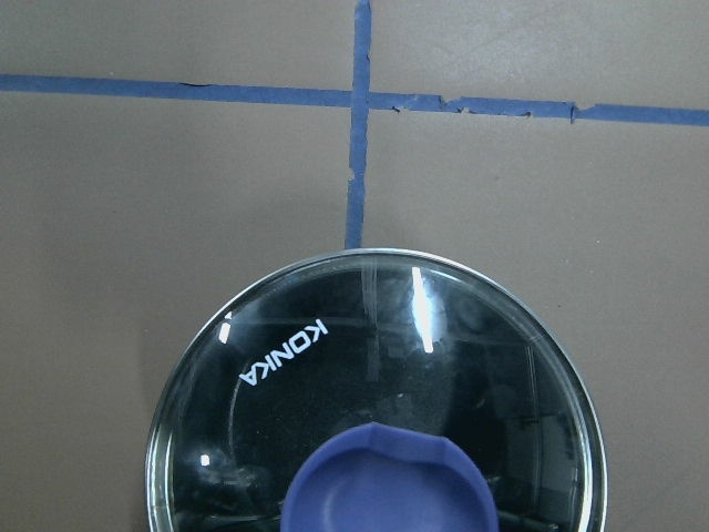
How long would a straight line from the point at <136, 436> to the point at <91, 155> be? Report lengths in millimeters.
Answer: The estimated distance from the point at <91, 155> to the point at <136, 436> is 160 mm.
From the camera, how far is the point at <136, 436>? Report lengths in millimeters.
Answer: The depth at the point at <136, 436> is 284 mm.
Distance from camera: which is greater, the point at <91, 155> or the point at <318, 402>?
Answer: Comparing the point at <91, 155> with the point at <318, 402>, the object at greater depth is the point at <91, 155>.
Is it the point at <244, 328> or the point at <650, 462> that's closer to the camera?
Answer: Looking at the point at <244, 328> and the point at <650, 462>, what sits nearer the lens is the point at <244, 328>.
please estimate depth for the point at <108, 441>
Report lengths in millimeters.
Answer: In this image, the depth of the point at <108, 441> is roughly 283 mm.
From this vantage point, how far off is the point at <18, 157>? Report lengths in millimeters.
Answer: The distance from the camera to the point at <18, 157> is 295 mm.
